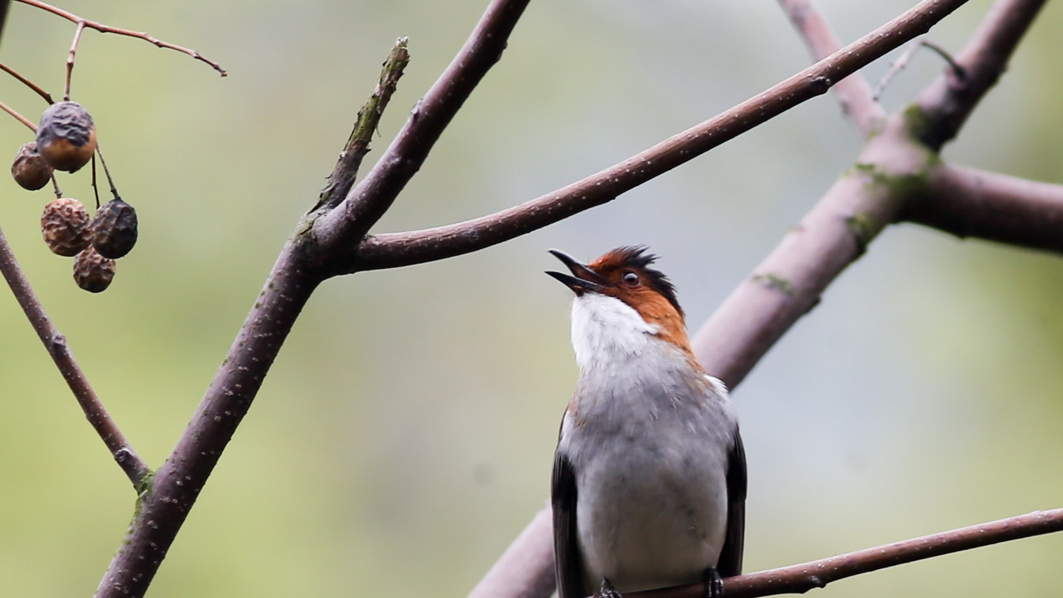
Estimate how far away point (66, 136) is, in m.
7.323
